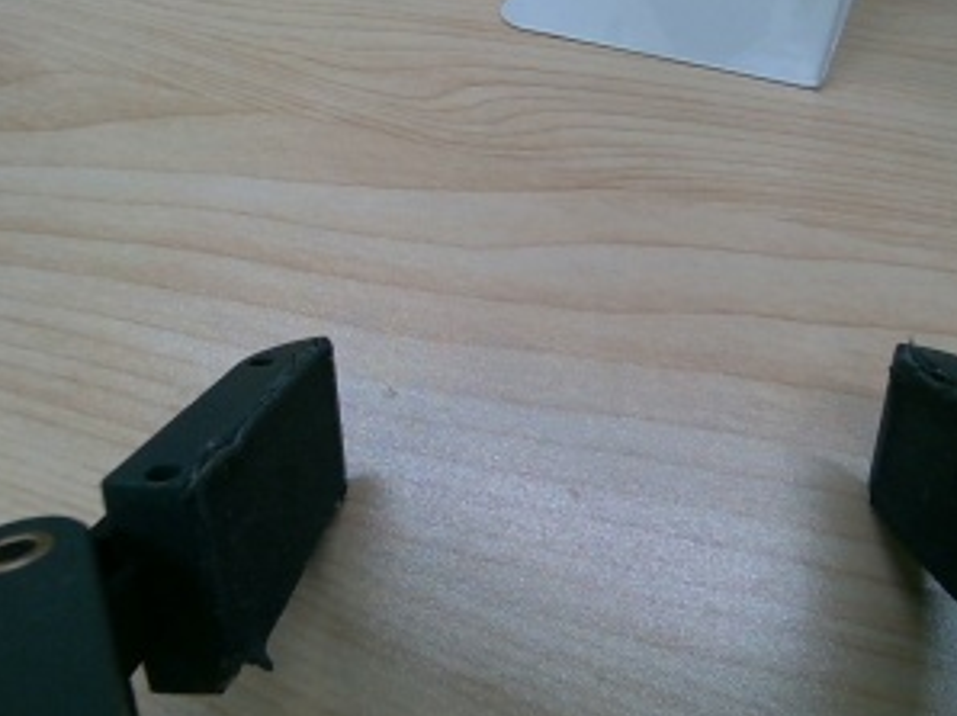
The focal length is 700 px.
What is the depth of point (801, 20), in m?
0.18
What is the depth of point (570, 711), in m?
0.08
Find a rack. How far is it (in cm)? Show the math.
Location: (692, 24)
Opposite edges: (541, 32), (839, 32)
Apparent size = 839 - 541 = 298 px
Real size ≈ 7.6 cm
Depth = focal length * real size / apparent size = 700 * 7.6 / 298 = 17.9 cm
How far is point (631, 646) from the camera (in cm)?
8.8
